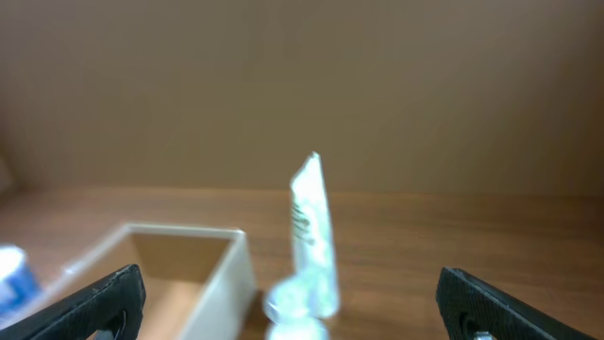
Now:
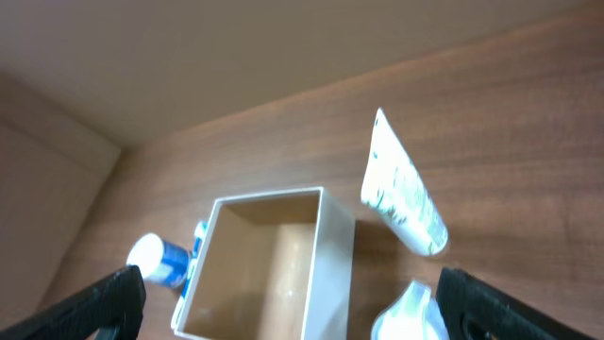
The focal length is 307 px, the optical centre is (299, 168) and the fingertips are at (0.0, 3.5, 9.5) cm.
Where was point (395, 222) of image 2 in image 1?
[305, 241]
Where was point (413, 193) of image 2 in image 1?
[323, 227]
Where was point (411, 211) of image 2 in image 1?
[319, 239]
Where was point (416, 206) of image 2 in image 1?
[323, 240]
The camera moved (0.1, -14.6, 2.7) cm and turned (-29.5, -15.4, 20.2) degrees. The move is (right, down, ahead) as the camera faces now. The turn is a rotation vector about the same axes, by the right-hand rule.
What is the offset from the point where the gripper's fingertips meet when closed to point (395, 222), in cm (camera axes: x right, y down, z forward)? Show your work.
Match in image 1: (305, 241)
Lens distortion: small
With the camera's turn undone = (305, 241) rotated by (29.5, 15.4, -20.2) degrees = (389, 58)
Parallax in y = 58 - 222 = -164 px
Pixels from centre = 58 - 168 = -110 px
Depth = (focal length × move down - pixels from centre × move ahead) / parallax = (307 × (-14.6) - (-110) × 2.7) / (-164) = (-4482.2 - (-297)) / (-164) = -4185.2 / (-164) = 25.5 cm
Right of the camera = (x - centre x) × depth / focal length = (395 - 299) × 25.5 / 307 = 8.0 cm
Down from the camera = (y - centre y) × depth / focal length = (222 - 168) × 25.5 / 307 = 4.5 cm
Offset = (right, down, depth) - fingertips = (8.0, 4.5, 25.5) - (0.0, 3.5, 9.5) = (8.0, 1.0, 16.0) cm
Between the fingers? no
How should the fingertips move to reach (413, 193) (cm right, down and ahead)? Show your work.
Match in image 1: (323, 227)
Lens distortion: small
With the camera's turn undone = (323, 227) rotated by (29.5, 15.4, -20.2) degrees = (405, 36)
Parallax in y = 36 - 193 = -157 px
Pixels from centre = 36 - 168 = -132 px
Depth = (focal length × move down - pixels from centre × move ahead) / parallax = (307 × (-14.6) - (-132) × 2.7) / (-157) = (-4482.2 - (-356.4)) / (-157) = -4125.8 / (-157) = 26.3 cm
Right of the camera = (x - centre x) × depth / focal length = (413 - 299) × 26.3 / 307 = 9.8 cm
Down from the camera = (y - centre y) × depth / focal length = (193 - 168) × 26.3 / 307 = 2.1 cm
Offset = (right, down, depth) - fingertips = (9.8, 2.1, 26.3) - (0.0, 3.5, 9.5) = (9.8, -1.4, 16.8) cm
Between the fingers? no
